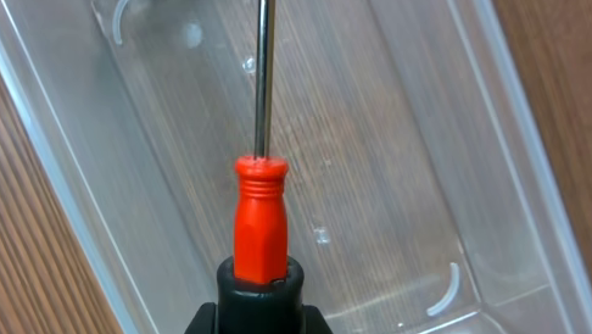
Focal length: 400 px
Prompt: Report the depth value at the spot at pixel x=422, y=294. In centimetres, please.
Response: Approx. 26.5 centimetres

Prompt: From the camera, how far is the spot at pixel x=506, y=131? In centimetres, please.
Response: Approx. 25.5 centimetres

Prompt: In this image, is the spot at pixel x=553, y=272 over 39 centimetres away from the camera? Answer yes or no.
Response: No

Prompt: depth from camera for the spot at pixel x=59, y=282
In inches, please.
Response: Approx. 10.3 inches

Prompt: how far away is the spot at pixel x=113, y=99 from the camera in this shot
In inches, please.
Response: Approx. 9.8 inches

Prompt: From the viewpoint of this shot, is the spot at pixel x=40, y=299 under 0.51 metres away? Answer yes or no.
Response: Yes

